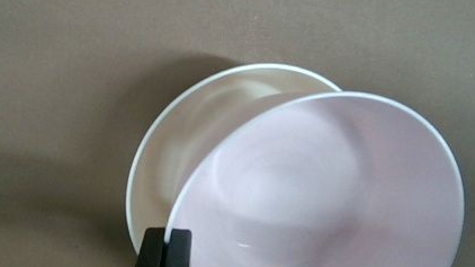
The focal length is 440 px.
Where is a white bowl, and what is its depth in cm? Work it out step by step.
Pixel: (215, 107)
Endpoints: (126, 198), (292, 66)
Span in the image = sqrt((292 - 126)^2 + (198 - 66)^2) = 212 px
Actual span: about 10.6 cm
Distance from the camera = focal length * actual span / span in the image = 440 * 10.6 / 212 = 22.0 cm
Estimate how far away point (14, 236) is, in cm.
21.7
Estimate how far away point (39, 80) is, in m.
0.206
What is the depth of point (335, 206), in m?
0.196
